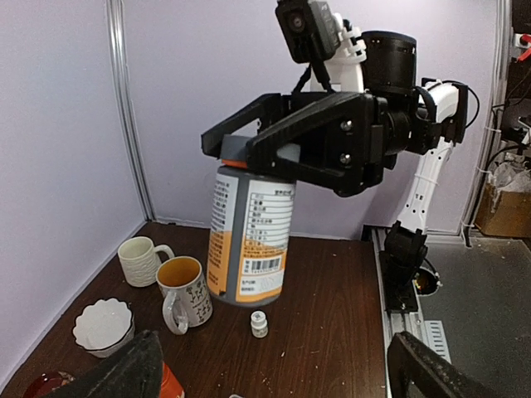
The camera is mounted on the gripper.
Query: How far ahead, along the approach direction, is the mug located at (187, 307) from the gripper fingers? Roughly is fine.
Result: 29 cm
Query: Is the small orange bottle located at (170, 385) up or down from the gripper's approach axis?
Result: Down
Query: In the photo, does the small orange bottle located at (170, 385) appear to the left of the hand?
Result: Yes
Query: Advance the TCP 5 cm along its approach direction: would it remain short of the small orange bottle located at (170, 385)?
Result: Yes
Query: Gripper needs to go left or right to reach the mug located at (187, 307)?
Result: Left
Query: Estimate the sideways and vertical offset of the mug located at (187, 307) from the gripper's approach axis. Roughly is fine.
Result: 16 cm left / 27 cm down
